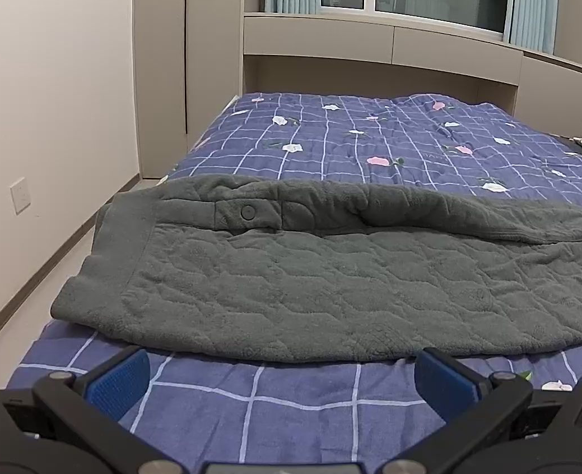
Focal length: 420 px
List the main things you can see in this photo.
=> A bed with a blue patterned cover, a folded grey quilted garment or blanket, pale cabinets, a window with curtains, a wall switch plate and two gripper fingers.
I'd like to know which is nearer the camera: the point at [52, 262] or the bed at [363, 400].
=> The bed.
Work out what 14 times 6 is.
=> It is 84.
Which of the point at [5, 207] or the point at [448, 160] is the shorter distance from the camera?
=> The point at [448, 160].
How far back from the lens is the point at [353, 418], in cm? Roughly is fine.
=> 25 centimeters.
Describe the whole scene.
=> A grey quilted piece of fabric lies across a bed covered in blue bedding with white lines and small flowers. Behind the bed are pale cabinets and a window with light blue curtains, and a plain wall is on the left. Two gripper fingers with blue pads show at the bottom of the view.
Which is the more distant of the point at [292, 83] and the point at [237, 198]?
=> The point at [292, 83].
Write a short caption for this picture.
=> A gripper reaches toward a grey quilted piece of fabric laid across a bed.
